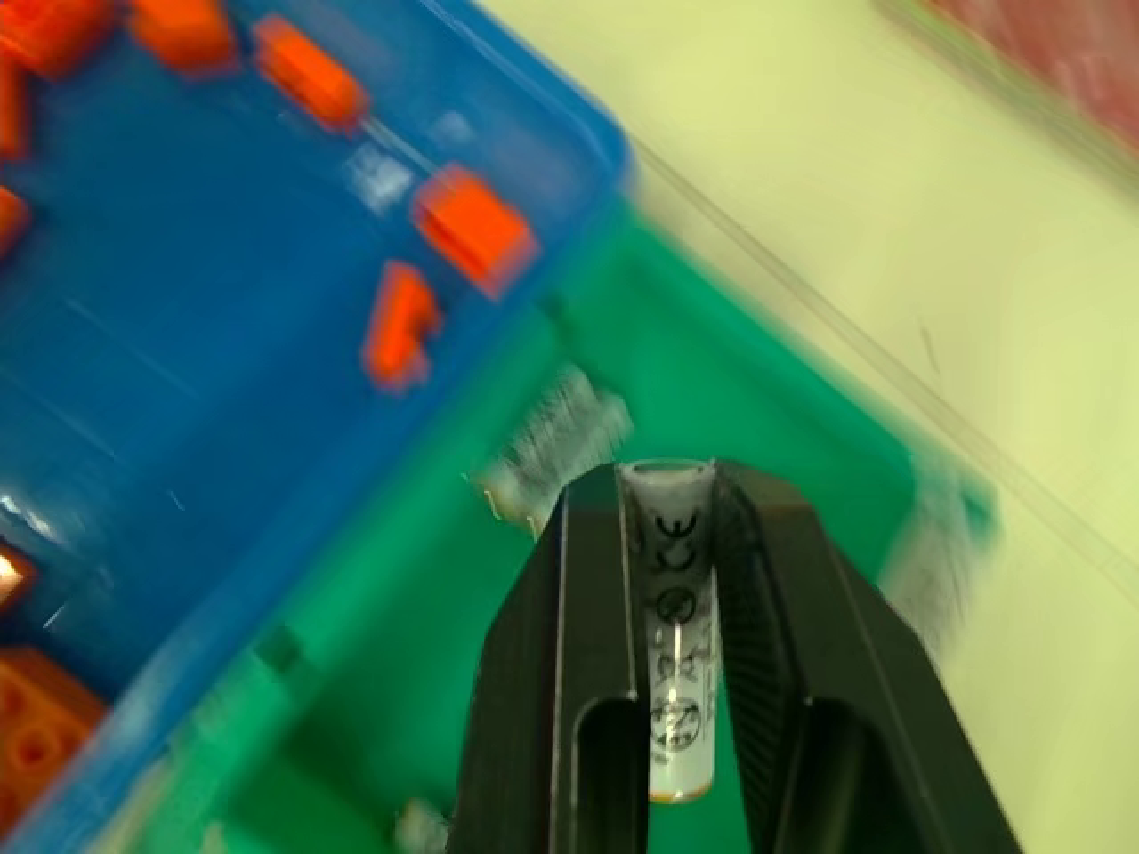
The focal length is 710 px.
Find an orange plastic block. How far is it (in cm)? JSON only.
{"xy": [290, 61], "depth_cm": 21.4}
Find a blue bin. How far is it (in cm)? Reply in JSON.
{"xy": [196, 426], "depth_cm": 19.4}
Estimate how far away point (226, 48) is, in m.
0.213
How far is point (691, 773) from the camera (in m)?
0.100
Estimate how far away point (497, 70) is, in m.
0.216
